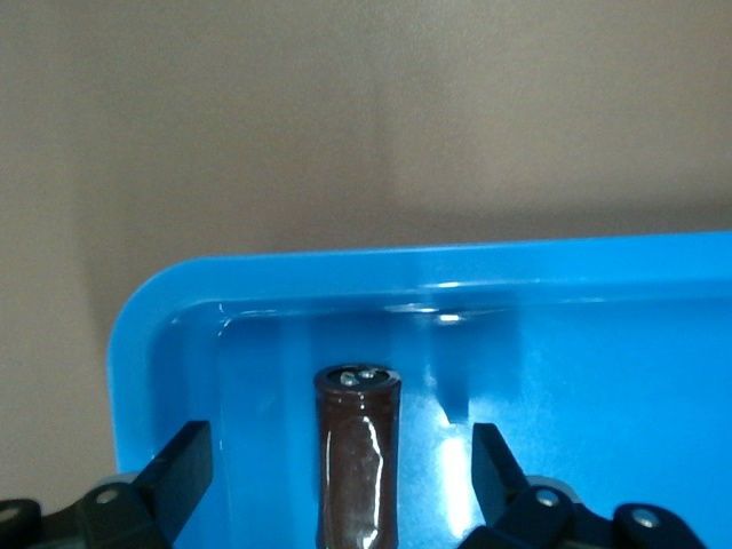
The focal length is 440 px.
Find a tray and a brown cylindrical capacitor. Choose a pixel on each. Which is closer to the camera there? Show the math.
Tray: at (586, 345), depth ≈ 16.2 cm
Brown cylindrical capacitor: at (357, 405), depth ≈ 14.1 cm
Comparison: 14.1 < 16.2
Answer: brown cylindrical capacitor
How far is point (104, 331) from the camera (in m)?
0.17
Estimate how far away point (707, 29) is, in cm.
15.1
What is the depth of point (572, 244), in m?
0.13
